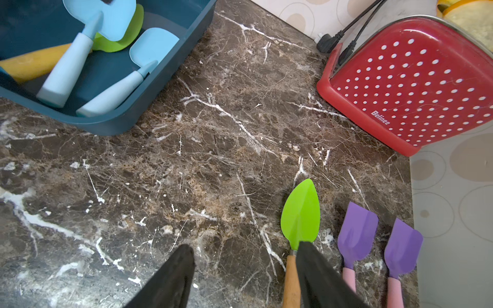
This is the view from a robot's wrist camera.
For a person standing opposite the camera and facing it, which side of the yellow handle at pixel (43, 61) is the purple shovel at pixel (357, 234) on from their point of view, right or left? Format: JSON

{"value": "left"}

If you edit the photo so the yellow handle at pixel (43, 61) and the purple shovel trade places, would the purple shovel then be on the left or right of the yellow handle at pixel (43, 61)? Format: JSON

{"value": "left"}

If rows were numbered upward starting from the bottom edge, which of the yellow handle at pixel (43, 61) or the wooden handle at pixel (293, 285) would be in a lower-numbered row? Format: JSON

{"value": "the wooden handle"}

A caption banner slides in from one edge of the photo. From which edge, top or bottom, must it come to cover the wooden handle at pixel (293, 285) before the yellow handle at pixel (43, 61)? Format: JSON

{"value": "bottom"}

